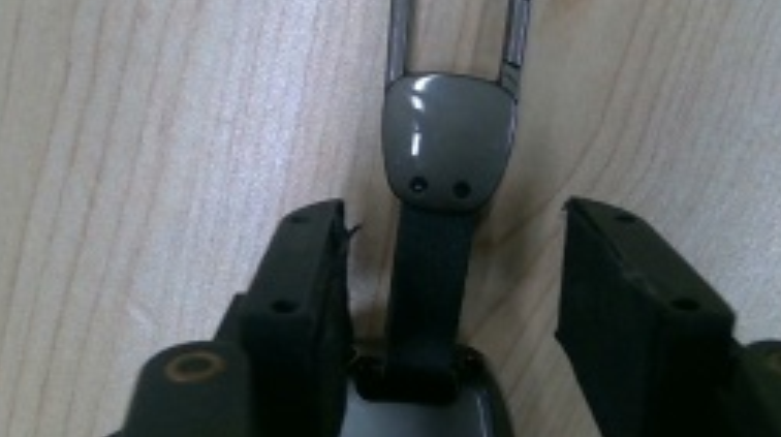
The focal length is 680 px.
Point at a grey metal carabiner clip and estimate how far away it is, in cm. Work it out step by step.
Pixel: (447, 113)
Endpoints: (389, 62), (518, 74)
Apparent span = √((518 − 389)² + (74 − 62)²) = 130 px
Actual span ≈ 2.0 cm
Depth = focal length × actual span ÷ apparent span = 680 × 2.0 ÷ 130 = 10.5 cm
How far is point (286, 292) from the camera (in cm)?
7.5
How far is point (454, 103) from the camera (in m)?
0.101
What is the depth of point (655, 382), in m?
0.071
